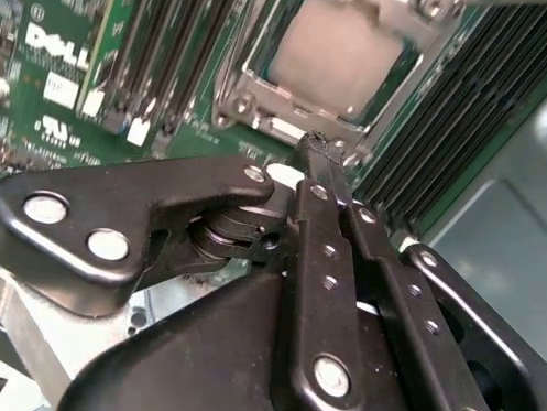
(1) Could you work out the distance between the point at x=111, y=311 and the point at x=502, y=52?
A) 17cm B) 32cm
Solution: A
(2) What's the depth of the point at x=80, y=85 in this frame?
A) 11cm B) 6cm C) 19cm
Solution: C
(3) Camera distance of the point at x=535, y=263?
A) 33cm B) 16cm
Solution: B
